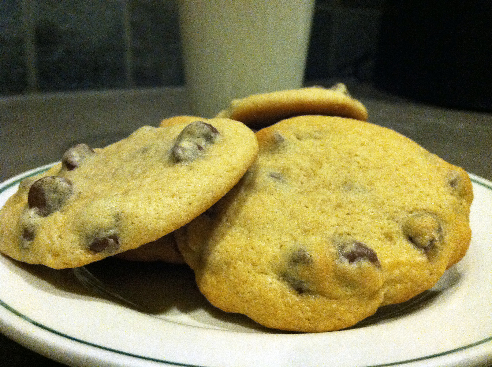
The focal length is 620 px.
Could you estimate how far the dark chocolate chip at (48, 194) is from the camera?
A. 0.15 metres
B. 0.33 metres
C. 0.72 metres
A
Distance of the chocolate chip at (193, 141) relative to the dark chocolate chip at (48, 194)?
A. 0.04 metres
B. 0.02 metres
A
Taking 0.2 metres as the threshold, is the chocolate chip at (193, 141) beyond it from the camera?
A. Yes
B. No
B
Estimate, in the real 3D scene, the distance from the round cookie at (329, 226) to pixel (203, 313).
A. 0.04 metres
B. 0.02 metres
A
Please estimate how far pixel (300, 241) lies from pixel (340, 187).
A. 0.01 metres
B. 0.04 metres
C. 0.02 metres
C
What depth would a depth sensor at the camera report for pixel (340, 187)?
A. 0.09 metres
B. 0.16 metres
B
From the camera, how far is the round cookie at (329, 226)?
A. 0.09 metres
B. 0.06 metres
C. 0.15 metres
C
